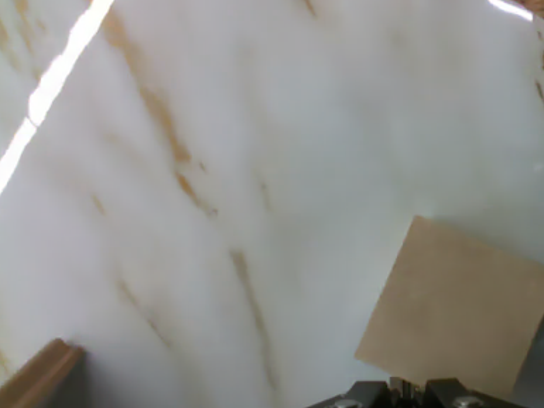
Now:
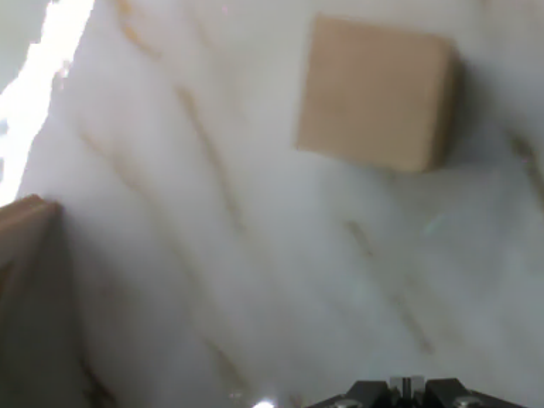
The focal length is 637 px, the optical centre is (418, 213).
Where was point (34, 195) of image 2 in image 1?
[58, 340]
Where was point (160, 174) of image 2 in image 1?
[198, 335]
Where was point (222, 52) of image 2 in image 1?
[282, 218]
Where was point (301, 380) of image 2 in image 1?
out of view
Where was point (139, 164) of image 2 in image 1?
[177, 321]
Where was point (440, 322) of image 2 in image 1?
out of view
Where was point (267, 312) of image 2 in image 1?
out of view
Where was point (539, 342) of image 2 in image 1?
out of view
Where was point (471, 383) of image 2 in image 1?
out of view
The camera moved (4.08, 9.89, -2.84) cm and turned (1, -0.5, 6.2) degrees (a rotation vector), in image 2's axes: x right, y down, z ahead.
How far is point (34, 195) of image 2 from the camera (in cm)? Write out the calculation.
Match in image 1: (58, 340)
Lens distortion: small
Corrected for the turn = (58, 340) rotated by (-1, 0.5, -6.2) degrees = (80, 389)
Shift in y = 389 - 195 = 194 px
Pixels from centre = 389 - 213 = 176 px
Depth = (focal length * move down - pixels from centre * move ahead) / shift = (637 * 9.89 - 176 * (-2.84)) / 194 = (6299.93 - (-499.84)) / 194 = 6799.77 / 194 = 35.1 cm
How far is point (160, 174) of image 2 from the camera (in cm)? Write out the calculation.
Match in image 1: (198, 335)
Lens distortion: small
Corrected for the turn = (198, 335) rotated by (-1, 0.5, -6.2) degrees = (218, 369)
Shift in y = 369 - 174 = 195 px
Pixels from centre = 369 - 213 = 156 px
Depth = (focal length * move down - pixels from centre * move ahead) / shift = (637 * 9.89 - 156 * (-2.84)) / 195 = (6299.93 - (-443.04)) / 195 = 6742.97 / 195 = 34.6 cm
